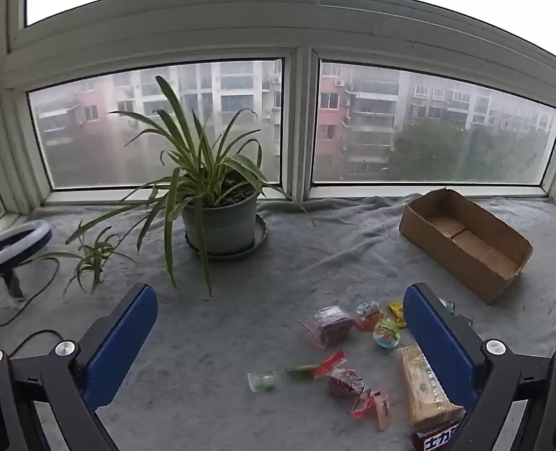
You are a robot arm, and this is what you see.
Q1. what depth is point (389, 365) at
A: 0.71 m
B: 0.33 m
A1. B

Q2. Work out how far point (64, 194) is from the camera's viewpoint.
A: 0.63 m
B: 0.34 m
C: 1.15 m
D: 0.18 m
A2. A

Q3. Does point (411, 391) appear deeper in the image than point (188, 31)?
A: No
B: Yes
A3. A

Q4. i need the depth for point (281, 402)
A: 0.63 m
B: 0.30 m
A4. B

